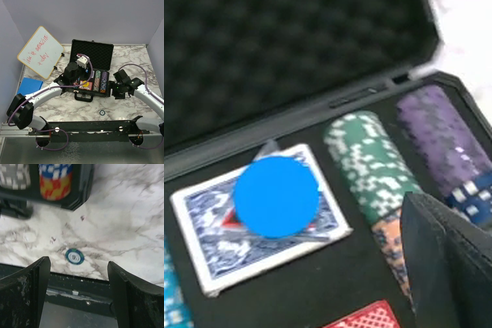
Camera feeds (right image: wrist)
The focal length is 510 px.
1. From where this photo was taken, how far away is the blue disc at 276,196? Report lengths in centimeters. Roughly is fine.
The distance from the camera to the blue disc at 276,196 is 29 centimetres.
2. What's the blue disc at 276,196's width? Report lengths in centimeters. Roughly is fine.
The true width of the blue disc at 276,196 is 5 centimetres.
